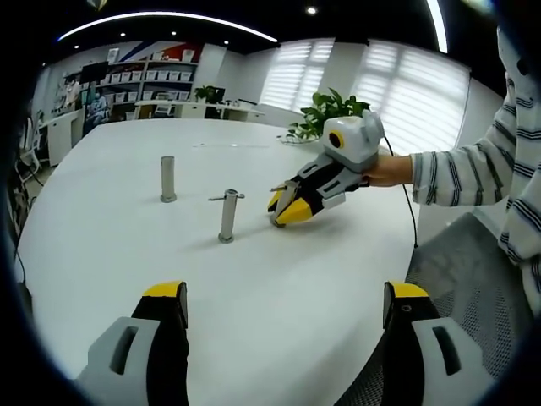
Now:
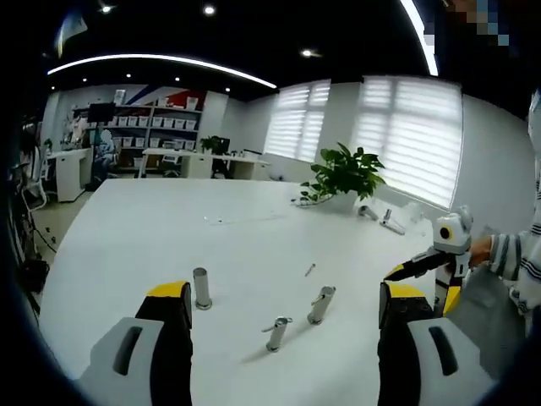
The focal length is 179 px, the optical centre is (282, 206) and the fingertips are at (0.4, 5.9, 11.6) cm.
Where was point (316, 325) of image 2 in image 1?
[278, 227]
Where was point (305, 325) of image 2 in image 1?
[266, 226]
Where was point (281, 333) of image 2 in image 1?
[232, 211]
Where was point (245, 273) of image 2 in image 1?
[216, 179]
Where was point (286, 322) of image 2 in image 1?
[237, 196]
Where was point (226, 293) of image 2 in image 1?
[193, 192]
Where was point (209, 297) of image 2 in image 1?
[174, 191]
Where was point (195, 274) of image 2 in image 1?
[162, 164]
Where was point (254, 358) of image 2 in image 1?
[205, 245]
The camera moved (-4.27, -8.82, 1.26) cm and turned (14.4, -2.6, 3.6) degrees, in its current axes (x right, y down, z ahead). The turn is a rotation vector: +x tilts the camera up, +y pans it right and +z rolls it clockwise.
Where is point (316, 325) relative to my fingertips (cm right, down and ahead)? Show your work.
Same point in image 1: (278, 227)
Lens distortion: too large to triangulate
Depth: about 22.7 cm
Right of the camera: about 5.1 cm
Down from the camera: about 18.1 cm
From the fingertips = (right, down, depth) - fingertips = (5.1, 18.1, 22.7) - (0.4, 5.9, 11.6) = (4.7, 12.2, 11.1) cm
Between the fingers? no
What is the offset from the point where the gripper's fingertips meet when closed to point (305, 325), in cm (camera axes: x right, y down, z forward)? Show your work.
Same point in image 1: (266, 226)
Lens distortion: too large to triangulate
Depth: about 22.6 cm
Right of the camera: about 3.4 cm
Down from the camera: about 17.9 cm
From the fingertips = (right, down, depth) - fingertips = (3.4, 17.9, 22.6) - (0.4, 5.9, 11.6) = (3.0, 12.0, 11.0) cm
Between the fingers? no
